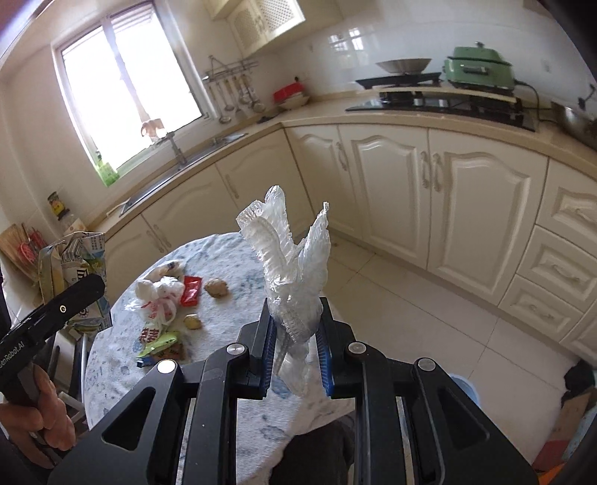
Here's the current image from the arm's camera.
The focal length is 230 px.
From where this photo was taken, how far away is the spot at pixel 312,62? Roughly is fine.
127 centimetres
Is it the case that the wrappers near 164,310 lies farther from the camera than the spot at pixel 335,325?
yes
Answer this for the image: the spot at pixel 463,265 closer to the camera than the spot at pixel 337,80?
yes
Can you tell if the spot at pixel 123,181 is closer to the camera than the spot at pixel 381,86?
no
